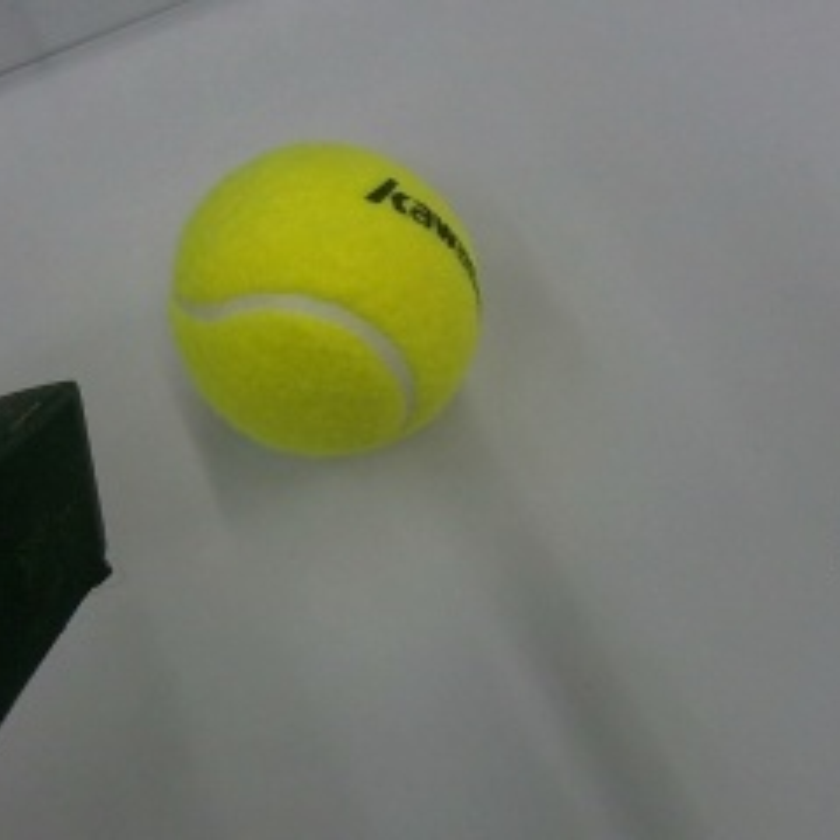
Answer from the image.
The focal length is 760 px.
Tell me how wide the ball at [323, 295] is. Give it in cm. 6 centimeters
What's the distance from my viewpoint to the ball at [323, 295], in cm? 13 centimeters
